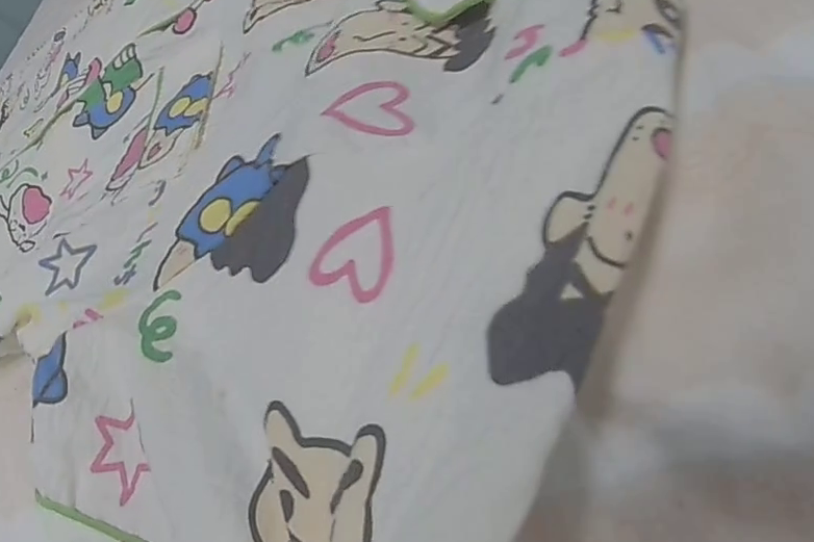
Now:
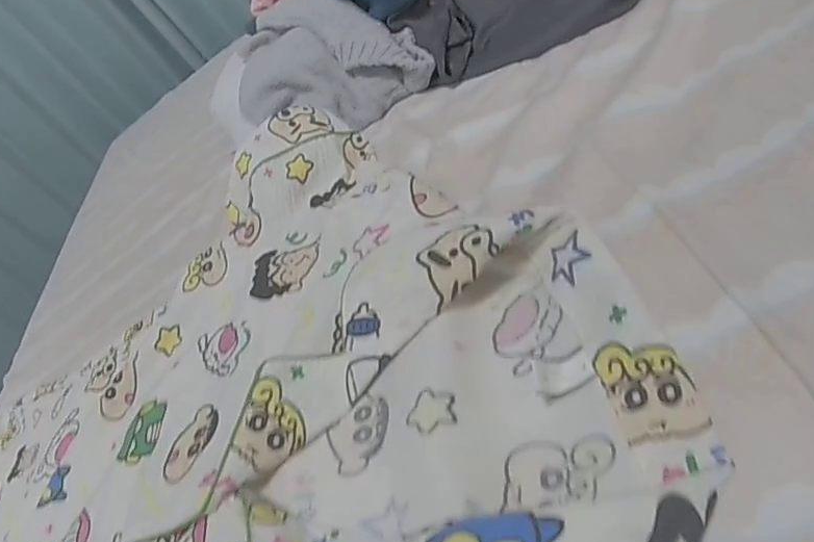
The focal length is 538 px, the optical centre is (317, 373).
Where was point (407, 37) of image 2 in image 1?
out of view
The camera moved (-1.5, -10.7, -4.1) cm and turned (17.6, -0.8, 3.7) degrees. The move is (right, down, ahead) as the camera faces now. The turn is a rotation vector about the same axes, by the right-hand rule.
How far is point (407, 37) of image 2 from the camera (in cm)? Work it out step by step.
Same point in image 1: out of view, so can't triangulate
Depth by eye ≈ 42.9 cm
